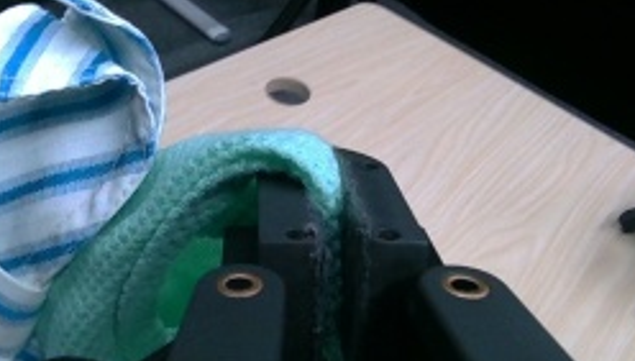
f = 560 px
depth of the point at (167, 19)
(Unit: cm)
The camera's distance to the point at (167, 19) comes out to 186.7cm.

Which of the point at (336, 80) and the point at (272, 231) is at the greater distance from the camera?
Between the point at (272, 231) and the point at (336, 80), the one that lies farther from the camera is the point at (336, 80).

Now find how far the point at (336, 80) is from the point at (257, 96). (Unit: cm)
A string stretched from the point at (257, 96) to the point at (336, 80) would measure 10.0cm.

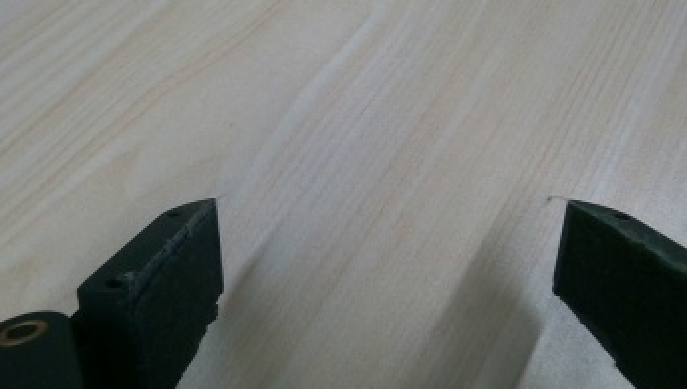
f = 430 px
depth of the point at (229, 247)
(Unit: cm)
The camera's distance to the point at (229, 247) comes out to 11.4cm.

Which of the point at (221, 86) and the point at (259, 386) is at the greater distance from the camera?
Between the point at (259, 386) and the point at (221, 86), the one that lies farther from the camera is the point at (221, 86).

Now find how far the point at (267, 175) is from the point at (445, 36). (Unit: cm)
A string stretched from the point at (445, 36) to the point at (267, 175) would measure 7.5cm.

